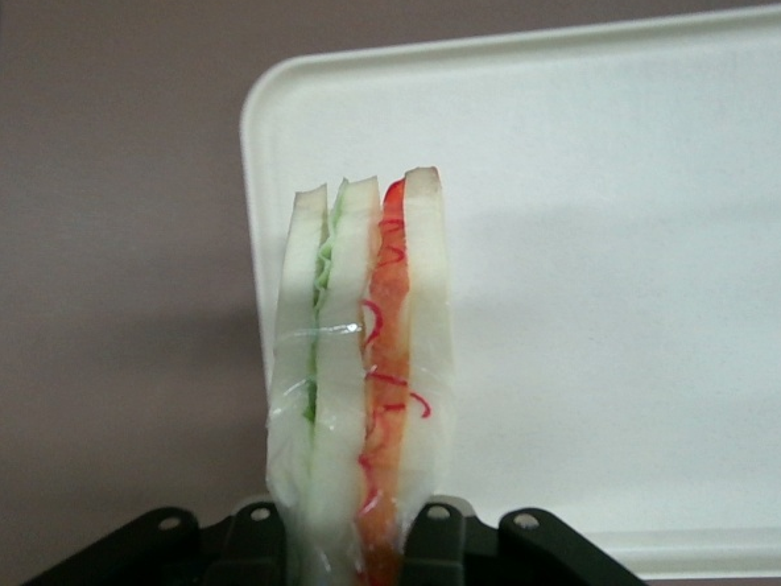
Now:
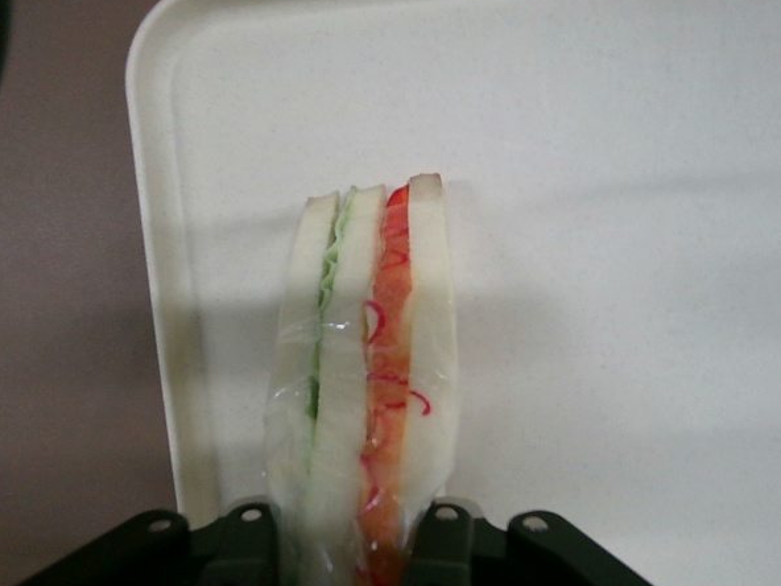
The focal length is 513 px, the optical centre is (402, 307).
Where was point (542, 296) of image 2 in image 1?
[546, 285]
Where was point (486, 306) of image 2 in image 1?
[504, 293]
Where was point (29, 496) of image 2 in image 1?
[159, 437]
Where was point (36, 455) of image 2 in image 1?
[164, 406]
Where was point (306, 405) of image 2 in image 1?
moved
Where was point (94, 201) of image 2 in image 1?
[212, 215]
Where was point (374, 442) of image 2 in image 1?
moved
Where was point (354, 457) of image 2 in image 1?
moved
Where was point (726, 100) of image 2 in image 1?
[679, 143]
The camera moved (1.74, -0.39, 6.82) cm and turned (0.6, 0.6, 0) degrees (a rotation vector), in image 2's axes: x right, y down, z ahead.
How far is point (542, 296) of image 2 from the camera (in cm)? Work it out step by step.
Same point in image 1: (546, 285)
Lens distortion: small
With the camera's turn undone = (546, 285) rotated by (-0.6, -0.6, 0) degrees = (540, 290)
Disparity in y = 290 - 296 = -6 px, too small to triangulate
Estimated depth ~ 18.6 cm
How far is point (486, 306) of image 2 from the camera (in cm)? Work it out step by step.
Same point in image 1: (504, 293)
Lens distortion: small
With the camera's turn undone = (504, 293) rotated by (-0.6, -0.6, 0) degrees = (498, 298)
Disparity in x = 498 - 486 = 12 px
Pixels from centre = 498 - 402 = 96 px
Depth = (focal length * move right - pixels from centre * move ahead) / disparity = (513 * 1.74 - 96 * 6.82) / 12 = (892.62 - 654.72) / 12 = 237.9 / 12 = 19.8 cm
